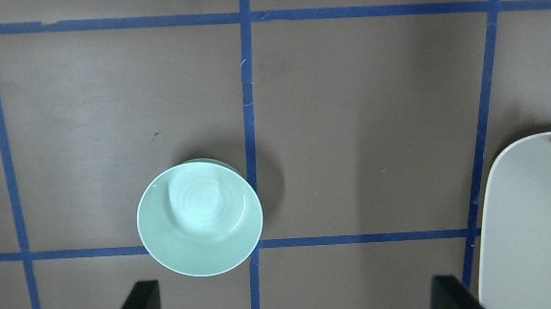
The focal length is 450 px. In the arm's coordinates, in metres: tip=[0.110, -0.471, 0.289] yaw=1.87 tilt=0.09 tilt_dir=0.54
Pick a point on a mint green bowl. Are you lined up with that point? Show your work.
Mint green bowl: at (198, 213)
Where the gripper would land: (265, 127)
Gap right in the image ~ -0.072 m
Gap up in the image ~ -0.091 m
Image right, in the arm's axes = (cos(yaw), sin(yaw)) = (cos(1.87), sin(1.87)) = (-0.295, 0.956)
Image up, in the arm's axes = (-sin(yaw), cos(yaw)) = (-0.956, -0.295)
Move = gap right * image right + gap up * image up = -0.072 * (-0.295, 0.956) + (-0.091) * (-0.956, -0.295) = (0.108, -0.042) m
Goal = tip + move = (0.110, -0.471) + (0.108, -0.042) = (0.218, -0.513) m
Distance to move = sqrt(0.108**2 + (-0.042)**2) = 0.116 m
Lined up (within 0.02 m)? 0.116 >= 0.02, so no
